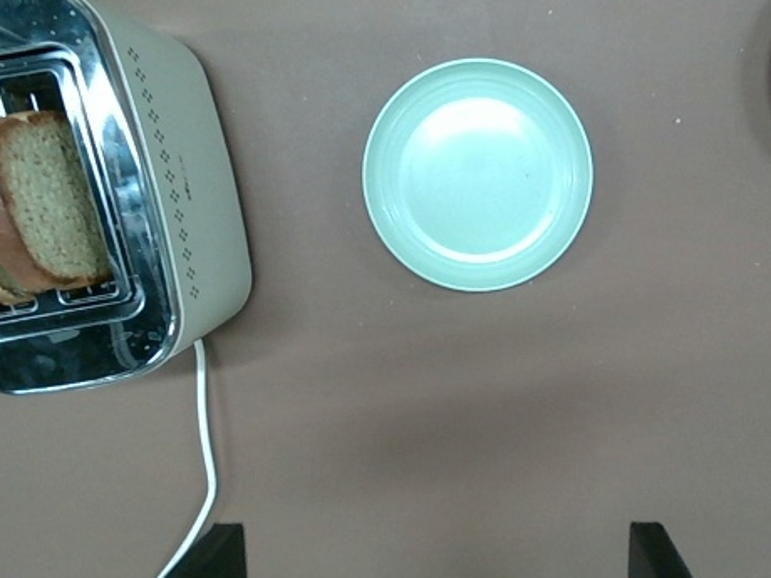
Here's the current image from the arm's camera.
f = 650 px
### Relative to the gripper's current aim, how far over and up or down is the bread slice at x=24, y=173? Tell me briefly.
Translate 10.0 inches left and 4.4 inches up.

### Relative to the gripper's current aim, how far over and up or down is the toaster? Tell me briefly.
Translate 10.2 inches left and 7.4 inches up.

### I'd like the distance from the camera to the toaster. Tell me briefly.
Roughly 14.9 inches.

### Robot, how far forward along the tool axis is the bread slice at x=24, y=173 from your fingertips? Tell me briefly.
That'd be 8.5 inches.

